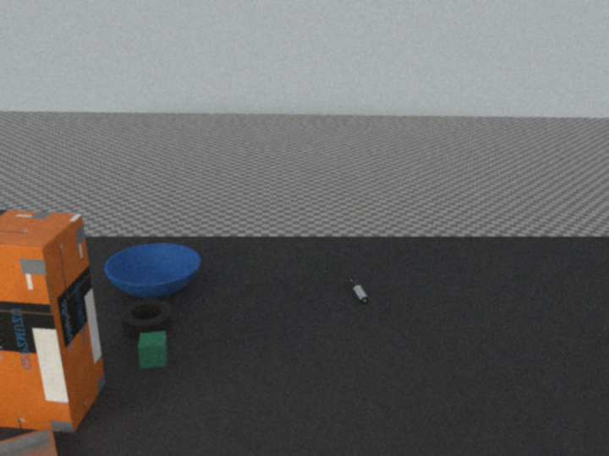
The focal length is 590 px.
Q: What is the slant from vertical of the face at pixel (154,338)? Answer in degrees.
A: 90
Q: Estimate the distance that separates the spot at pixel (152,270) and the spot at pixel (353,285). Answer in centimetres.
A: 24.7
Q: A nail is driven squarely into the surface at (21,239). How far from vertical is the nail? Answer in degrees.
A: 0
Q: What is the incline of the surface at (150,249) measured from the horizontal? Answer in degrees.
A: 64
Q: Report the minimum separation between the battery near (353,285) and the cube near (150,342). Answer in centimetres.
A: 22.1
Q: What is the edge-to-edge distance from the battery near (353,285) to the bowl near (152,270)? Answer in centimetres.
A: 17.9
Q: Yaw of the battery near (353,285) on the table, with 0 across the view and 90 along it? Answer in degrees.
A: 78
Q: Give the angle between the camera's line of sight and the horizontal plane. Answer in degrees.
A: 23
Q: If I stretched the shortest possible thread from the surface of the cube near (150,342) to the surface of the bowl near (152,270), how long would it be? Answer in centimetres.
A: 7.9
